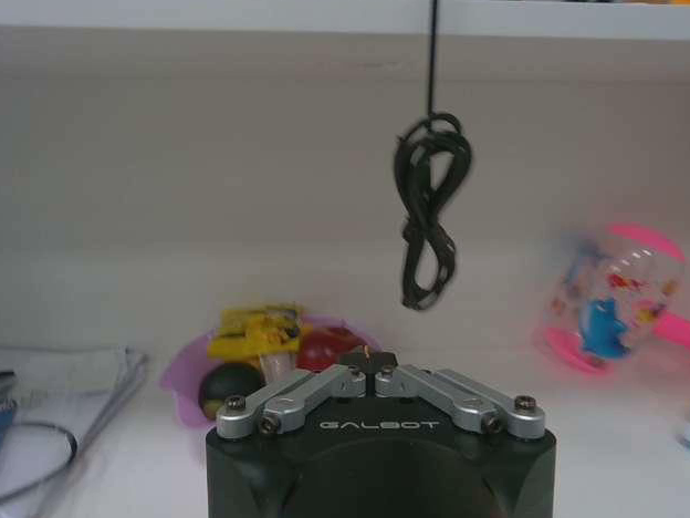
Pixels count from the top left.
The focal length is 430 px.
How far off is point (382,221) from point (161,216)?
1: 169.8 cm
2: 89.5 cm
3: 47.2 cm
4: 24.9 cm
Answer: 4: 24.9 cm
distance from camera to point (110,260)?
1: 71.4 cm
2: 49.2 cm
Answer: 2: 49.2 cm
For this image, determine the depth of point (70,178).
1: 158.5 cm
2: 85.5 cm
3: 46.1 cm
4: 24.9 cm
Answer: 3: 46.1 cm
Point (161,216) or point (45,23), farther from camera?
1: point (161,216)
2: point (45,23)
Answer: 1: point (161,216)
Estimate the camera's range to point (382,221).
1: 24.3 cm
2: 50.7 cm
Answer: 2: 50.7 cm
